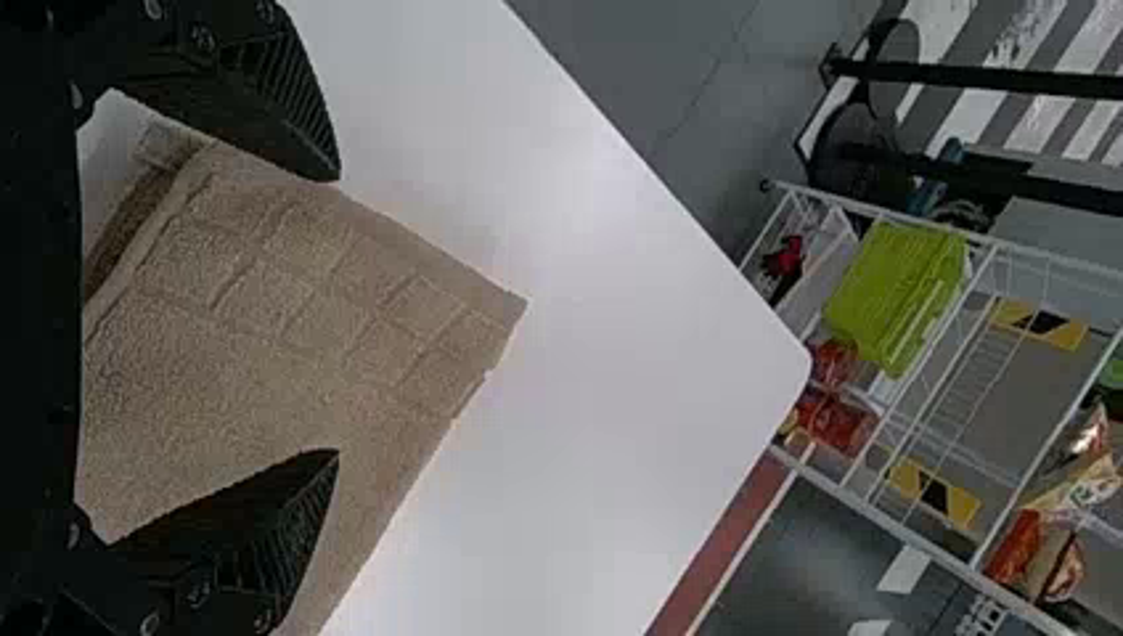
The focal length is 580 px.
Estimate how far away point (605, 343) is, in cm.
36.2
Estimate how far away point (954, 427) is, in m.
1.851
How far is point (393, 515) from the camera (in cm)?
29.0
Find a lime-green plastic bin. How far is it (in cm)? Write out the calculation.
Location: (901, 279)
Endpoints: (859, 354), (930, 231)
Size in the image = √((930 − 859)² + (354 − 231)²) = 142 px
Physical size ≈ 34.7 cm
Distance = focal length × physical size ÷ size in the image = 580 × 34.7 ÷ 142 = 141.7 cm
